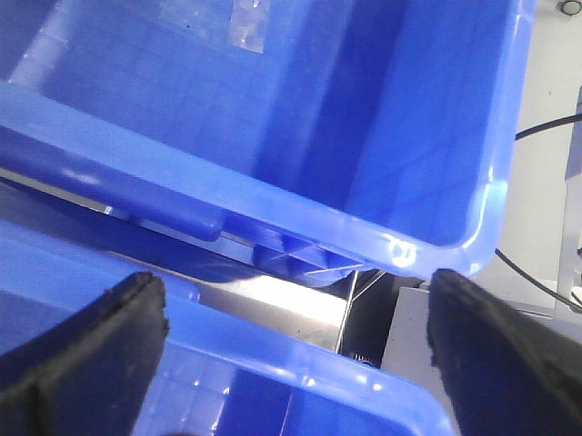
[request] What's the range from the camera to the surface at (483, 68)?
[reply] Close to 0.240 metres.
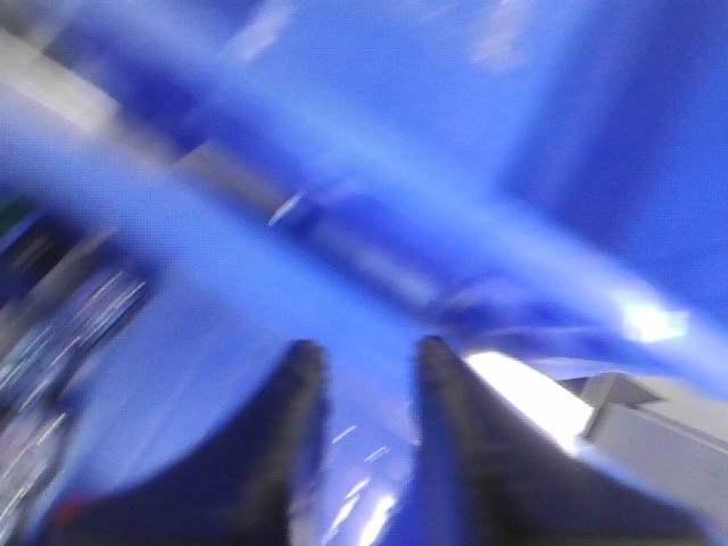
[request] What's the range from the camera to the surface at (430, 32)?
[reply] Close to 0.380 metres.
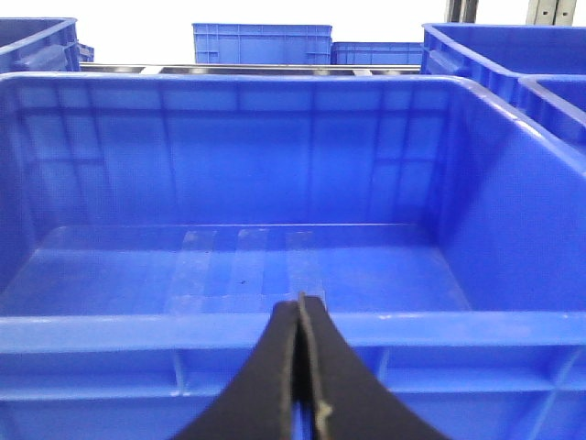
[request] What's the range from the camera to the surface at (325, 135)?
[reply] Close to 0.421 metres.
